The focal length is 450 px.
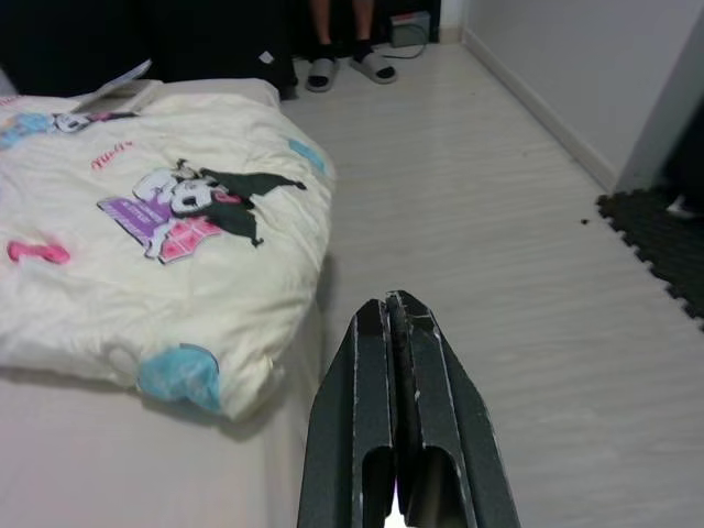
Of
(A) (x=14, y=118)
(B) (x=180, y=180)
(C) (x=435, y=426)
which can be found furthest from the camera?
(A) (x=14, y=118)

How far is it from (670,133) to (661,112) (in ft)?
0.281

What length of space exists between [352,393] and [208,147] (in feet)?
2.135

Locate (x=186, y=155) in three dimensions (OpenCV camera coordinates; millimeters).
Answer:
(-242, -154, 637)

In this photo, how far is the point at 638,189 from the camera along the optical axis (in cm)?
124.0

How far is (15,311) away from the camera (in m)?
0.415

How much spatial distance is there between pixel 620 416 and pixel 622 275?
1.202 ft

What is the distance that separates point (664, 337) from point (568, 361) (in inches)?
8.71

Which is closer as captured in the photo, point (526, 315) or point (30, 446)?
point (30, 446)

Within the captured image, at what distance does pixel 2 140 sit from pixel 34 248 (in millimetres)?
382

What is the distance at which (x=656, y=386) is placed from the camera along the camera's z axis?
88.0cm

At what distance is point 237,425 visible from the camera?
0.395 m

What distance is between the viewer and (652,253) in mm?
1092

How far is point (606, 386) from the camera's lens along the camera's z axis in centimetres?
88.5

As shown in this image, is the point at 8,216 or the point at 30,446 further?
the point at 8,216

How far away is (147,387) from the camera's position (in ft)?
1.228

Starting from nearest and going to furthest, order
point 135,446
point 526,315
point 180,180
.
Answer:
point 135,446
point 180,180
point 526,315

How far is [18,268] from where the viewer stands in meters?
0.460

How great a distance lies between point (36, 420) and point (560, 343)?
0.900m

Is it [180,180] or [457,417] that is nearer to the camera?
[457,417]

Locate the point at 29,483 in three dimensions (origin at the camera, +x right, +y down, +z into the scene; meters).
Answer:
(-0.270, 0.180, 0.370)

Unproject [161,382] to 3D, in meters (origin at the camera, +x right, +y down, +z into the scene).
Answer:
(-0.159, 0.096, 0.365)

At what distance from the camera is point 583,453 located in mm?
816
